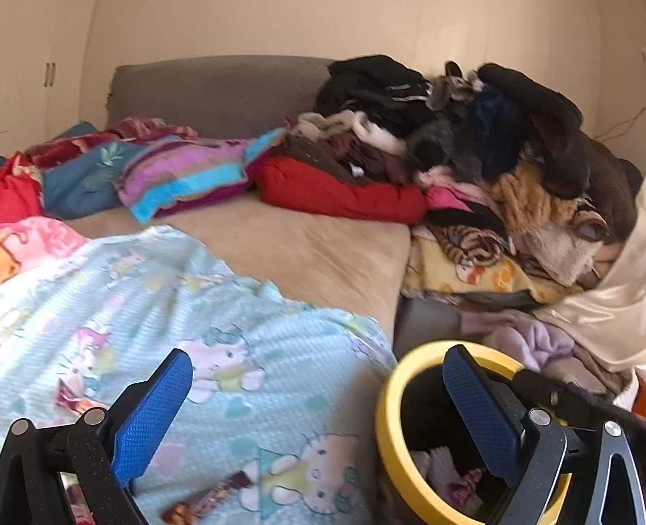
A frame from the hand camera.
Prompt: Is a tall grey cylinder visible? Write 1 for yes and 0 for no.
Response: 0

Prompt: Camera distance of the bed at column 315, row 251, in centimetres? Use a full sentence.
Response: The estimated depth of the bed at column 315, row 251 from the camera is 64.9 centimetres.

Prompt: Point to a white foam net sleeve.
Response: This image doesn't seem to have a white foam net sleeve in it.

Prompt: How far is the spot at pixel column 343, row 89 away from the spot at pixel column 424, row 226, in centimetres? Use a full sentence.
Response: The direct distance between the spot at pixel column 343, row 89 and the spot at pixel column 424, row 226 works out to 59.9 centimetres.

Prompt: What's the depth to the wrapper at column 207, row 503, in centimetres? Use a full sentence.
Response: Relative to the camera, the wrapper at column 207, row 503 sits at a depth of 16.5 centimetres.

